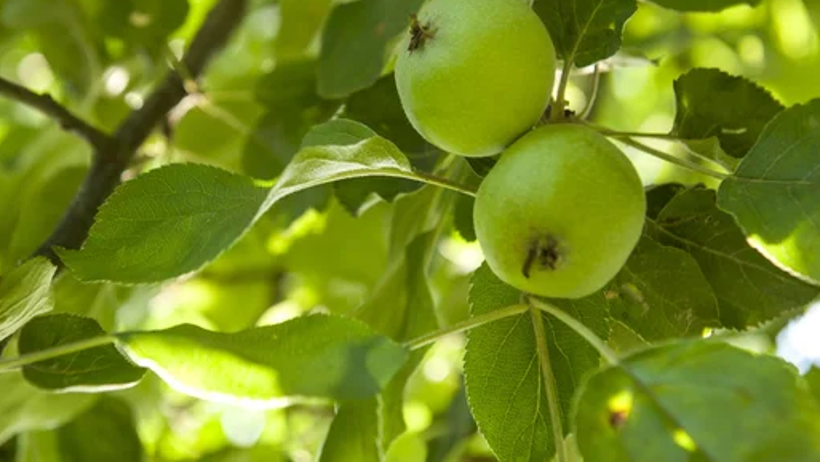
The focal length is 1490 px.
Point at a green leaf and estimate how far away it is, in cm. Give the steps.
Pixel: (214, 205)
Endpoints: (64, 262), (387, 141)
Span in the image = sqrt((387 - 64)**2 + (262 - 141)**2) = 345 px
Actual span ~ 9.6 cm
Depth = focal length * actual span / span in the image = 1490 * 9.6 / 345 = 41.5 cm
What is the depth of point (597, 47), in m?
0.433
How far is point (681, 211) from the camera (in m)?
0.444
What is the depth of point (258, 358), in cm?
38.3
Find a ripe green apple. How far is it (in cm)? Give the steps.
Pixel: (560, 211)
Endpoints: (512, 285), (606, 139)
Span in the image = sqrt((606 - 512)**2 + (285 - 139)**2) = 174 px
Actual span ~ 4.4 cm
Depth = focal length * actual span / span in the image = 1490 * 4.4 / 174 = 37.7 cm
